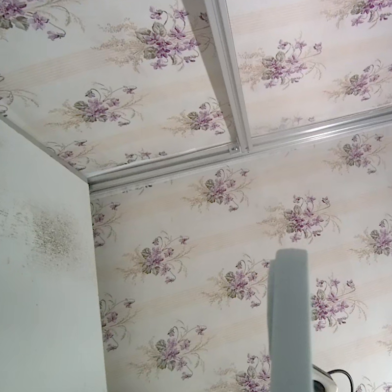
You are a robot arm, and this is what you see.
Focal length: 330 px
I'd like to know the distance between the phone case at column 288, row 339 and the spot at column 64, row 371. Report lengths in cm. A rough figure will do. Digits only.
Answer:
63
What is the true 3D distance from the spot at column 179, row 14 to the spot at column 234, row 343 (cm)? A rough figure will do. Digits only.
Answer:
63
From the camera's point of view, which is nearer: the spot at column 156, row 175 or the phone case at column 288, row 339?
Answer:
phone case at column 288, row 339
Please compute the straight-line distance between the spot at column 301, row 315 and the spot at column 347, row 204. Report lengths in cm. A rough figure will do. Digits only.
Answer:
81
